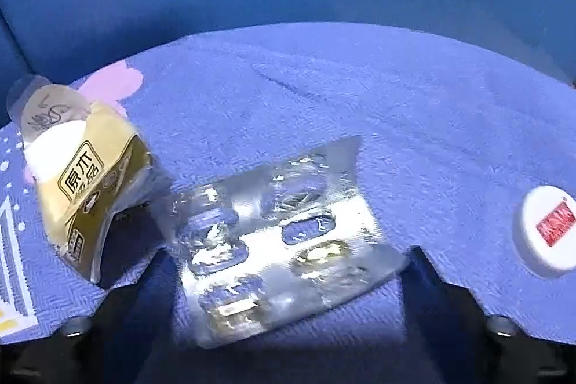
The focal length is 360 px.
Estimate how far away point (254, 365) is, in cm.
10.1
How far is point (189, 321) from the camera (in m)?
0.11
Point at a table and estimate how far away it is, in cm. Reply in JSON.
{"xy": [435, 119], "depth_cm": 15.8}
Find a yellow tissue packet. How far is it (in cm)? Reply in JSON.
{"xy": [84, 189], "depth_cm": 10.2}
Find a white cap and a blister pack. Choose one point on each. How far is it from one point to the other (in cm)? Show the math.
White cap: at (551, 231), depth: about 11.2 cm
Blister pack: at (276, 244), depth: about 12.3 cm
Difference in the image plane: about 10.8 cm
Depth difference = 12.3 - 11.2 = 1.1 cm
Total distance = sqrt(difference in the image plane^2 + depth difference^2) = sqrt(10.8^2 + 1.1^2) = 10.9 cm
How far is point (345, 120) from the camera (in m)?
0.16
